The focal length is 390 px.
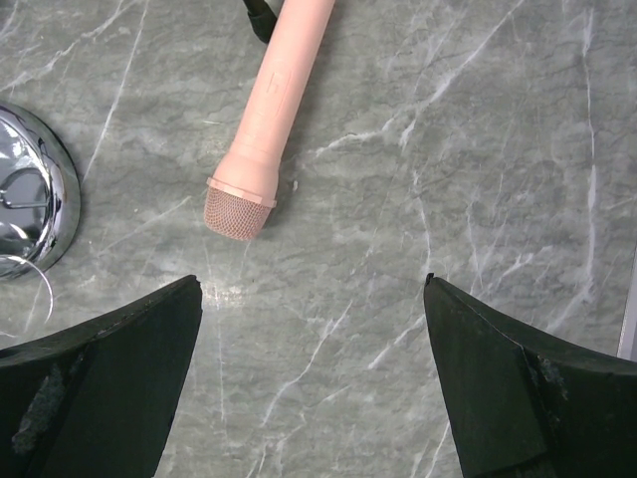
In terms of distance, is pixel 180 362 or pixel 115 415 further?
pixel 180 362

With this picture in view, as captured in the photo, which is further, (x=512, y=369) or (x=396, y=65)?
(x=396, y=65)

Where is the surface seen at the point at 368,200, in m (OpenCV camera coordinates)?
(0.033, -0.027, 0.299)

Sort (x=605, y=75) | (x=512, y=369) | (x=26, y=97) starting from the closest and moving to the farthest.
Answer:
(x=512, y=369) → (x=605, y=75) → (x=26, y=97)

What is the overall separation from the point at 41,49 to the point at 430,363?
0.39 m

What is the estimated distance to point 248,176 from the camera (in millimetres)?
258

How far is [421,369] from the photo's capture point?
0.31 meters

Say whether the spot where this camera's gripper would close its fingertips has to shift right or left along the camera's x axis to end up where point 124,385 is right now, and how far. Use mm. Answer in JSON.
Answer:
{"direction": "left", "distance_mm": 43}

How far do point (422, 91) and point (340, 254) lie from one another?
136 mm

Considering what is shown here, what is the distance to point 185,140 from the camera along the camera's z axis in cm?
30.2

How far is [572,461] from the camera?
0.06m

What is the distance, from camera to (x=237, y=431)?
1.079 feet

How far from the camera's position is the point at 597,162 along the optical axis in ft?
0.94

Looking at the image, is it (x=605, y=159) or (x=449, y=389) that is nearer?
(x=449, y=389)

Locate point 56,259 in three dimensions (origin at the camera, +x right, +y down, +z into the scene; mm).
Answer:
(-220, 19, 317)

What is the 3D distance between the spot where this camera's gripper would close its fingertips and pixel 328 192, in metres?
0.16

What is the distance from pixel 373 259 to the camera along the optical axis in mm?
304

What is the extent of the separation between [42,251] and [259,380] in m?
0.20

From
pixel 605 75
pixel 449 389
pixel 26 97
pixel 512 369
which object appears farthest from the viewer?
pixel 26 97

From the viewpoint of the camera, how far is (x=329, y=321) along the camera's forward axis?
31.2 centimetres

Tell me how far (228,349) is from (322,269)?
10.3cm

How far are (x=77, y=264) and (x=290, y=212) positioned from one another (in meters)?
0.18

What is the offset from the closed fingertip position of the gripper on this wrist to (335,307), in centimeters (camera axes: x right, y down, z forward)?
(1.3, 3.7, 16.1)

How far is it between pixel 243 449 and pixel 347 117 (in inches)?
11.27

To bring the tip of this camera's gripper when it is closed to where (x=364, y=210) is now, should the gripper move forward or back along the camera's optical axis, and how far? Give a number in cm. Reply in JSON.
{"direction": "forward", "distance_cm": 15.1}

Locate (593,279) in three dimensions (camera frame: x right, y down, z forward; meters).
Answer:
(0.205, 0.033, 0.296)

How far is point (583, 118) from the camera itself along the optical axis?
0.929ft
